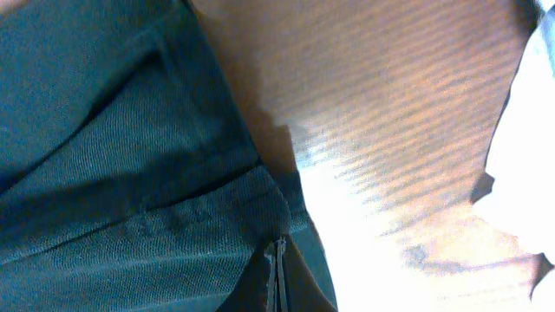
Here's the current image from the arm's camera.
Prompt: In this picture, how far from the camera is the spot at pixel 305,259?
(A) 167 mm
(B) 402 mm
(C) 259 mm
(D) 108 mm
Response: (A) 167 mm

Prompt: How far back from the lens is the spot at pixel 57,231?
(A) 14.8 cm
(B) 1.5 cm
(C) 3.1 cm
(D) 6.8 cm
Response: (A) 14.8 cm

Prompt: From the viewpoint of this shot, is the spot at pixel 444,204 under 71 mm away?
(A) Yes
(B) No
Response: (B) No

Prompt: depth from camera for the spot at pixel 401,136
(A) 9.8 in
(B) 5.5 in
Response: (B) 5.5 in

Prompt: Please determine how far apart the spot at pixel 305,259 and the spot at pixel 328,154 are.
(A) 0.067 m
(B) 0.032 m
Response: (A) 0.067 m

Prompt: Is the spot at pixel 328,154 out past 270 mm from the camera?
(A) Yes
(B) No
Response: (B) No

